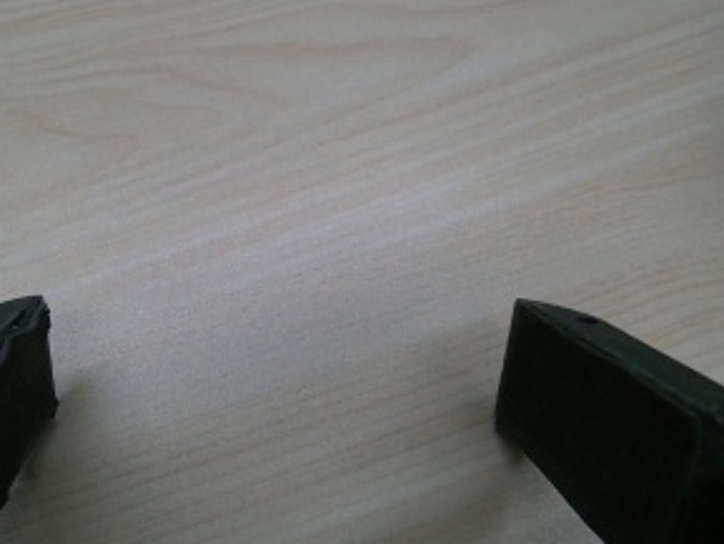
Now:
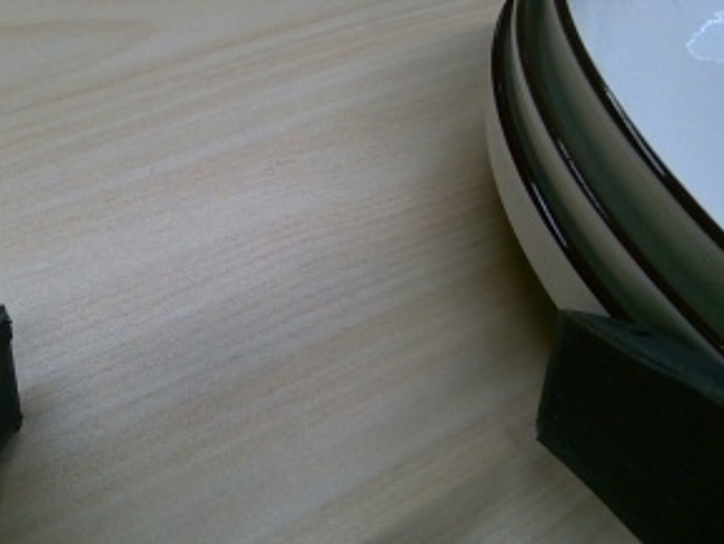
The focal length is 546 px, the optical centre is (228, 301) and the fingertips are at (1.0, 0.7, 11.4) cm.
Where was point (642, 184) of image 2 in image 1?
out of view
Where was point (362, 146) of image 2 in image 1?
out of view
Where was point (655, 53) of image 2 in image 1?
out of view
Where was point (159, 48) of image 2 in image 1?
[481, 68]
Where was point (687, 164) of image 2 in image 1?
out of view
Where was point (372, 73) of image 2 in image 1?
out of view
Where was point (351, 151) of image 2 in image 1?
[719, 187]
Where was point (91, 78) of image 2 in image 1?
[418, 101]
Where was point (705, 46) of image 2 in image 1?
out of view
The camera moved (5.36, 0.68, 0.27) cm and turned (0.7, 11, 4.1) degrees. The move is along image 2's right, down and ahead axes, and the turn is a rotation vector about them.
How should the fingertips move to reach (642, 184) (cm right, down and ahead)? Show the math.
In image 1: out of view, so can't triangulate
Depth ≈ 7.0 cm
Right of the camera = (x - centre x) × depth / focal length = (642 - 228) × 7.0 / 546 = 5.3 cm
Down from the camera = (y - centre y) × depth / focal length = (184 - 301) × 7.0 / 546 = -1.5 cm
From the fingertips = (right, down, depth) - fingertips = (5.3, -1.5, 7.0) - (1.0, 0.7, 11.4) = (4.3, -2.2, -4.4) cm
Would the fingertips close on that exact spot? no
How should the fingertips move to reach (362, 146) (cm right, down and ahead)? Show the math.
In image 1: out of view, so can't triangulate
Depth ≈ 14.3 cm
Right of the camera = (x - centre x) × depth / focal length = (362 - 228) × 14.3 / 546 = 3.5 cm
Down from the camera = (y - centre y) × depth / focal length = (146 - 301) × 14.3 / 546 = -4.1 cm
From the fingertips = (right, down, depth) - fingertips = (3.5, -4.1, 14.3) - (1.0, 0.7, 11.4) = (2.5, -4.8, 2.9) cm
Would the fingertips close on that exact spot? no
